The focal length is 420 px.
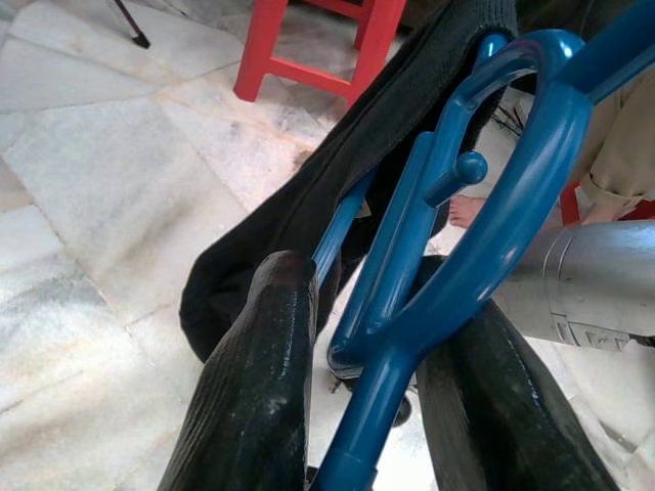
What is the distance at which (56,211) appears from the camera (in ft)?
2.468

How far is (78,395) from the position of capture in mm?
641

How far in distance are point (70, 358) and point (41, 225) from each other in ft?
0.824

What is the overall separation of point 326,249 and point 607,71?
8.6 cm

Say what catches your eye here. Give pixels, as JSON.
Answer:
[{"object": "blue hanger", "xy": [482, 234]}]

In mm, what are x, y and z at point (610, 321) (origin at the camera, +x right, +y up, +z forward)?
(195, -53, 284)

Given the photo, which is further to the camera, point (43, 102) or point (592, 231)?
point (43, 102)

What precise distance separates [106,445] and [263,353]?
0.721 meters

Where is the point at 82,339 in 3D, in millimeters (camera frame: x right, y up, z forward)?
(-409, -154, 675)

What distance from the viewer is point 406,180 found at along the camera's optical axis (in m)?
0.108

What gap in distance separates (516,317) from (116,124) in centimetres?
86.6

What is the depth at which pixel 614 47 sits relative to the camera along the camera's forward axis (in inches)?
2.40

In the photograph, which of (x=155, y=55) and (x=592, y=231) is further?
(x=155, y=55)

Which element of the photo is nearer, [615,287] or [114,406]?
[615,287]

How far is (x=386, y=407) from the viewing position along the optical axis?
0.068 m

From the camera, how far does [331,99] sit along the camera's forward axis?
3.640 ft

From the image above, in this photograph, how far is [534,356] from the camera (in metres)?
0.061

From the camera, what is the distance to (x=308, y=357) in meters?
0.063
